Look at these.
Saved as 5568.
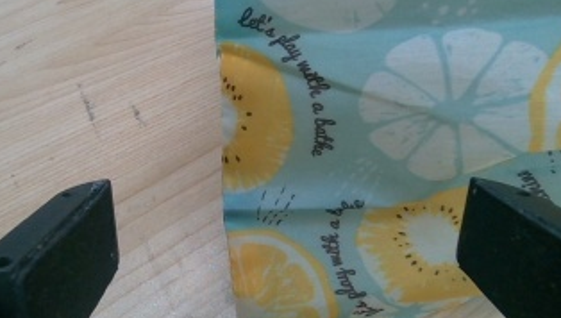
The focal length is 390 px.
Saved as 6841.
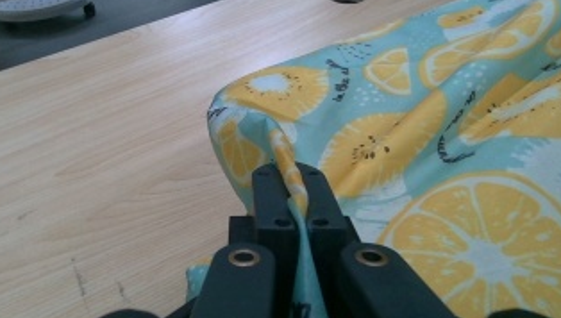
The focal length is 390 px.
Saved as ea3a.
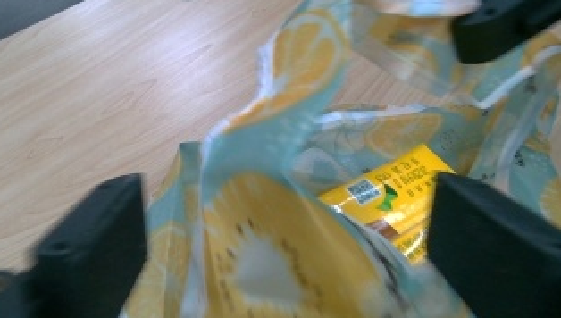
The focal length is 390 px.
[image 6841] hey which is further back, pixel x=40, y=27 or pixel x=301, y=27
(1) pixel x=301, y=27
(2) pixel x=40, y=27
2
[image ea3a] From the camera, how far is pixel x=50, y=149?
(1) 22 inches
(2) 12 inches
2
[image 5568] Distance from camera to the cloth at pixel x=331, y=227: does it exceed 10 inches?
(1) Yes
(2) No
2
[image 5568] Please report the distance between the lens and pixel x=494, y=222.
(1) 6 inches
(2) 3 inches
2
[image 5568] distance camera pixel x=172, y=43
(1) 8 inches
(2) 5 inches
1
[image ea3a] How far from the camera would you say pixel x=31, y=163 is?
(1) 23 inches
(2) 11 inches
2
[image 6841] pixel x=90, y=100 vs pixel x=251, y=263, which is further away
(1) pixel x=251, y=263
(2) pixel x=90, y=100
2
